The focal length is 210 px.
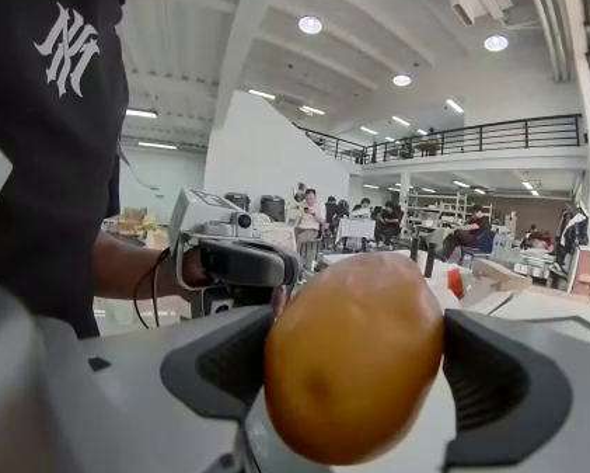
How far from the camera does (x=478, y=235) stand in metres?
2.839

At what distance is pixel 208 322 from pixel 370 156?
8.164m

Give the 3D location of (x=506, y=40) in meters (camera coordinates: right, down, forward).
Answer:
(4.122, -4.054, 1.752)

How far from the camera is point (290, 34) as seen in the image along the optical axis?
4062mm

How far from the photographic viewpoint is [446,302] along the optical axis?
0.703m

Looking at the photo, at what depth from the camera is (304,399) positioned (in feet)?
0.279

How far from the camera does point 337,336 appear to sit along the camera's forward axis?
83 millimetres

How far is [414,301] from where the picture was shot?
88 millimetres

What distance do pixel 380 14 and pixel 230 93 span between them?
13.241 ft

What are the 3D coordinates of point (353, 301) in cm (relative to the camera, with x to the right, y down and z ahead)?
(2.5, 2.9, 9.0)

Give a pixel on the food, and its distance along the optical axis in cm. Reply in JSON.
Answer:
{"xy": [355, 357], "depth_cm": 7.8}

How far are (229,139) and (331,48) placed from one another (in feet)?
12.152

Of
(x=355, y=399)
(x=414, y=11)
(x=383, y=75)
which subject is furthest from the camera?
(x=383, y=75)

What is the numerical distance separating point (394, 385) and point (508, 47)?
7366mm

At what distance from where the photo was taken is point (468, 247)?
293.7cm

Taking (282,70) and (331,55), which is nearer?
(331,55)

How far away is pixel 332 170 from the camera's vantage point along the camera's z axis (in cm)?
608.8

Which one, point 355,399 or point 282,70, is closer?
point 355,399
